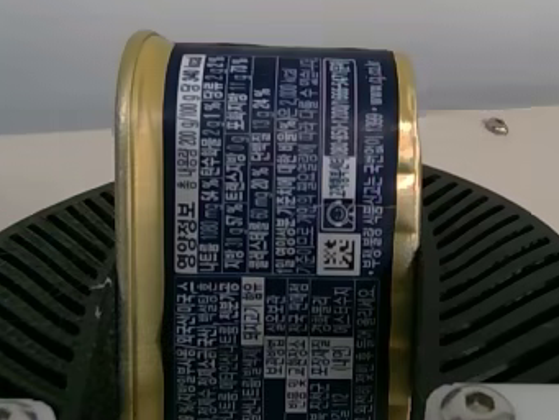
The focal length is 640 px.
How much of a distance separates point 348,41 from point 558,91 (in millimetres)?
191

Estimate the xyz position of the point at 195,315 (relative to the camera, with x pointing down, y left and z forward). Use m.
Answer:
(0.016, 0.013, 0.102)

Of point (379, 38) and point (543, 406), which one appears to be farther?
point (379, 38)

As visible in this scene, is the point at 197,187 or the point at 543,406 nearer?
the point at 543,406

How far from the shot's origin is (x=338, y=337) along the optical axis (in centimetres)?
10.2

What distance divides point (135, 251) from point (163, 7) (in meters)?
0.250

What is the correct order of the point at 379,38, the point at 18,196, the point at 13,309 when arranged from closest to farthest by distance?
1. the point at 13,309
2. the point at 18,196
3. the point at 379,38

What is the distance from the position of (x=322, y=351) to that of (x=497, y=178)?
9.97 inches

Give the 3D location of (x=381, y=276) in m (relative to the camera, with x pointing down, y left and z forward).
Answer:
(0.010, -0.016, 0.101)

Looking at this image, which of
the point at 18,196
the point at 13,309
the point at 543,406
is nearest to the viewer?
the point at 543,406

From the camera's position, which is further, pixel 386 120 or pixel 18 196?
pixel 18 196

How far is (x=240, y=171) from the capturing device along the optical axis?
9.9 centimetres

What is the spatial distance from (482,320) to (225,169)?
0.144 feet

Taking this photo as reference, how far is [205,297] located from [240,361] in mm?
12

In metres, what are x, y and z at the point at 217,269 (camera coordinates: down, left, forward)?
(0.009, 0.009, 0.101)

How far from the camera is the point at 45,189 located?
26.4cm

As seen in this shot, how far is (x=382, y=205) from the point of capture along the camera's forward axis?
0.328 ft

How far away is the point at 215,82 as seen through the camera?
0.099 metres

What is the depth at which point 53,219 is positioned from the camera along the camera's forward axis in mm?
112

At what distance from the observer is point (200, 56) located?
0.336ft

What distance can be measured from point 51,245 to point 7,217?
15.7 cm

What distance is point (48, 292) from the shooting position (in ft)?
0.318

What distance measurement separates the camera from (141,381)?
0.102 metres
